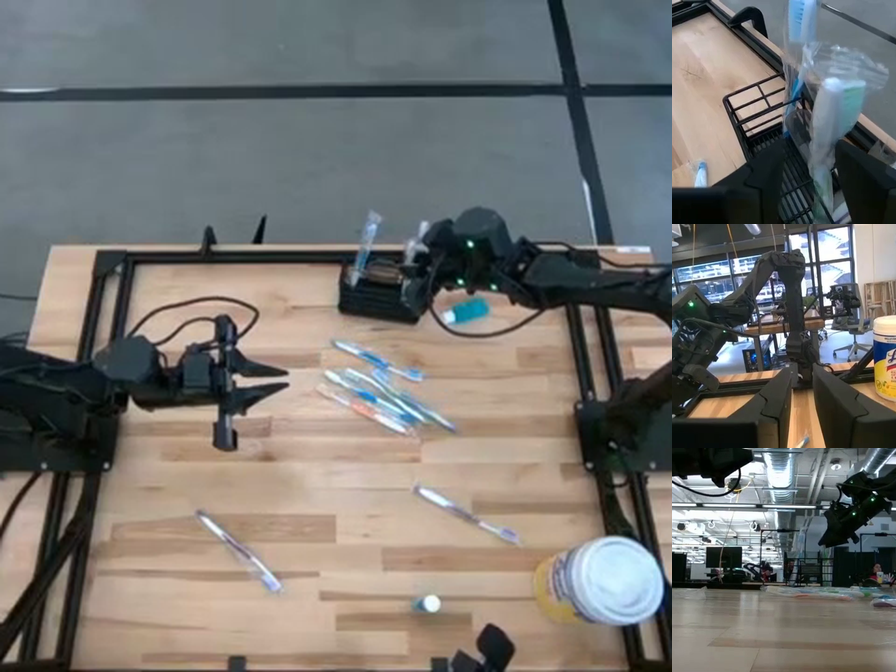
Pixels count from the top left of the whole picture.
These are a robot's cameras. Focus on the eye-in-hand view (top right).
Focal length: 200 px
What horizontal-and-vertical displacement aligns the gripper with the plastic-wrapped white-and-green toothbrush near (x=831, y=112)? 0.009m to the right, 0.022m up.
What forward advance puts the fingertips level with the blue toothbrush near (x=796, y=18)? 0.040m.
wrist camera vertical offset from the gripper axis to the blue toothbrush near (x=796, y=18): 0.066m up.
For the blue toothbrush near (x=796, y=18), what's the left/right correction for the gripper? 0.007m to the left.
